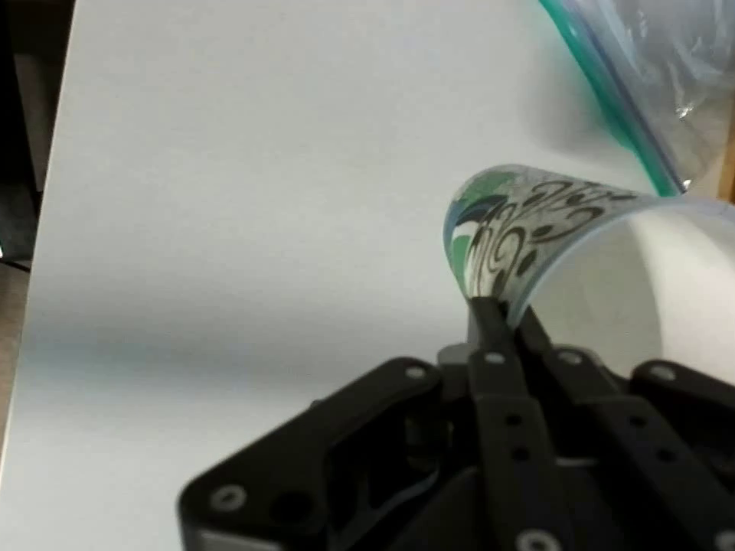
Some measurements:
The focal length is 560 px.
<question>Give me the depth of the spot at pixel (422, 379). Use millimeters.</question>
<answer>Around 116mm</answer>
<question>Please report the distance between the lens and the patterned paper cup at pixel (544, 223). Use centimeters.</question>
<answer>Around 16.1cm</answer>
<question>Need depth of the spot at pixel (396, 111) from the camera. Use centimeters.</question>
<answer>Around 30.0cm</answer>
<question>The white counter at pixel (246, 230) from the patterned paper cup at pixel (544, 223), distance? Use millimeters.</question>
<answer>Around 182mm</answer>
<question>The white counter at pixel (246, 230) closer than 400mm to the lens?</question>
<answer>Yes</answer>
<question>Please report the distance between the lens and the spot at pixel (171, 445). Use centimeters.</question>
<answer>Around 32.5cm</answer>
